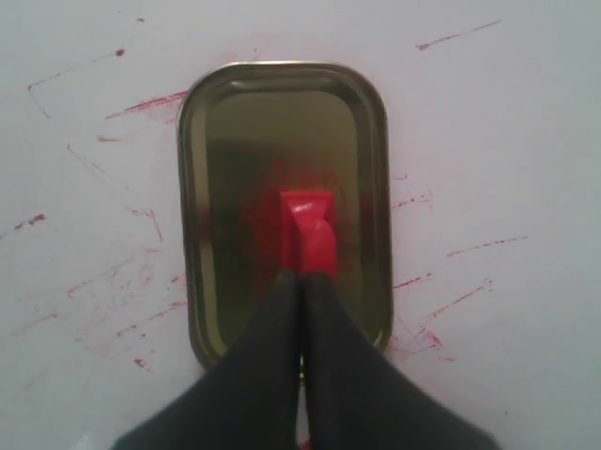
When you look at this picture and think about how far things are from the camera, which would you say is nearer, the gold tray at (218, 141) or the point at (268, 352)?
the point at (268, 352)

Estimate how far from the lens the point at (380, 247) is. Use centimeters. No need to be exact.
21 centimeters

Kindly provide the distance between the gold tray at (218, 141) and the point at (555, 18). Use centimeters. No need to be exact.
17 centimeters

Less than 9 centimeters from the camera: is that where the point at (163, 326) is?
nope

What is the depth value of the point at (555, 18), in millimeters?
216 millimeters

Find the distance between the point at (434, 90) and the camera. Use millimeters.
212 millimeters

